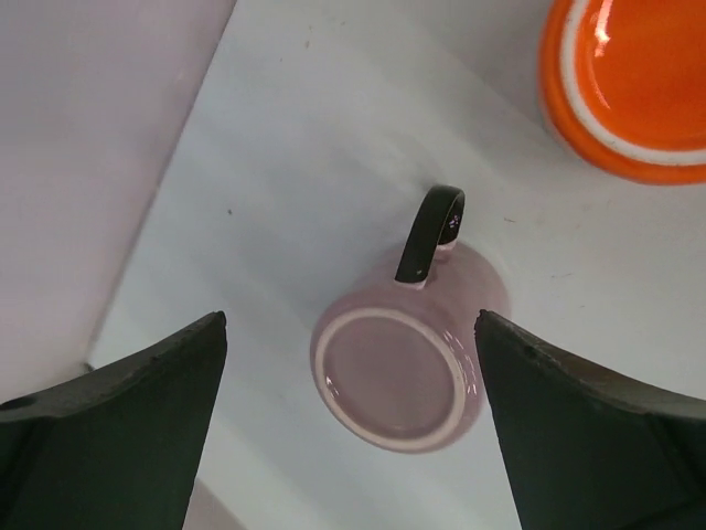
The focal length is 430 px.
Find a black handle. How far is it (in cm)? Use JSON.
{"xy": [437, 221], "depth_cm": 19.2}
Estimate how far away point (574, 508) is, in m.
0.082
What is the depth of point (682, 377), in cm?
21.3
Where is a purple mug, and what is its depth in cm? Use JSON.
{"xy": [395, 369], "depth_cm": 18.6}
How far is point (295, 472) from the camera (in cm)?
35.7
